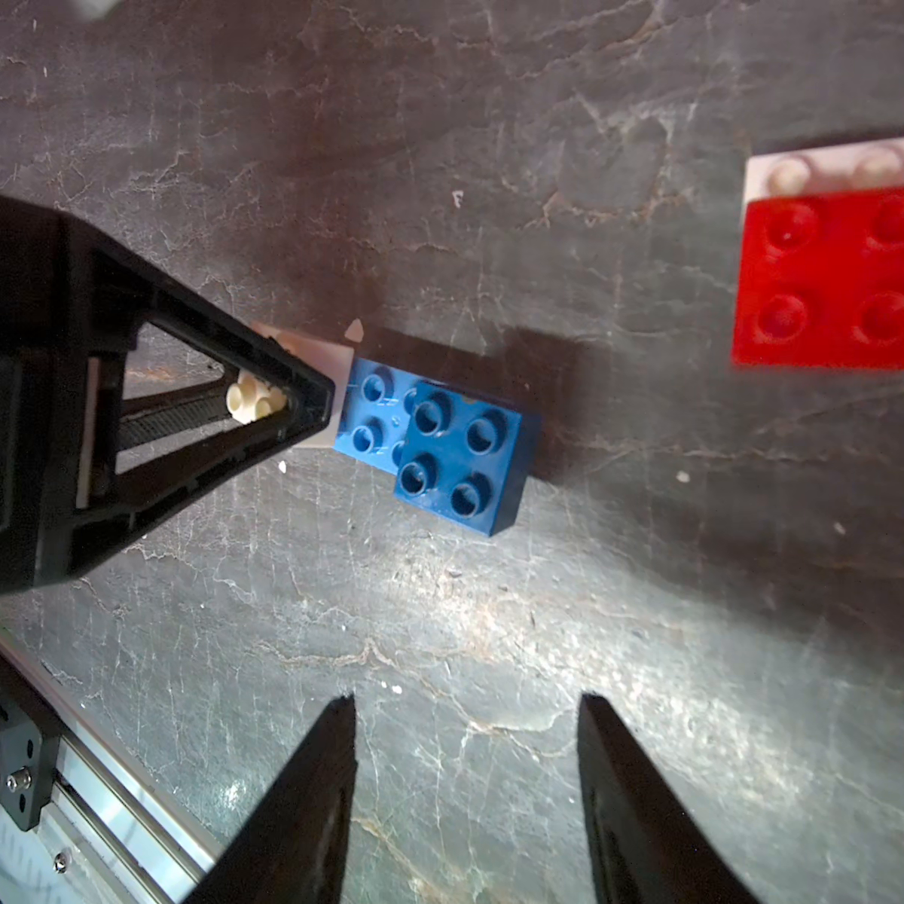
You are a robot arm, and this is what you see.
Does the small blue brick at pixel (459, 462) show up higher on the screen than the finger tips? Yes.
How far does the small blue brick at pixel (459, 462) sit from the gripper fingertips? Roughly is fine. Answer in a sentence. The straight-line distance between the gripper tips and the small blue brick at pixel (459, 462) is 6 centimeters.
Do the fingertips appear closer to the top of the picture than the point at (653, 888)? Yes.
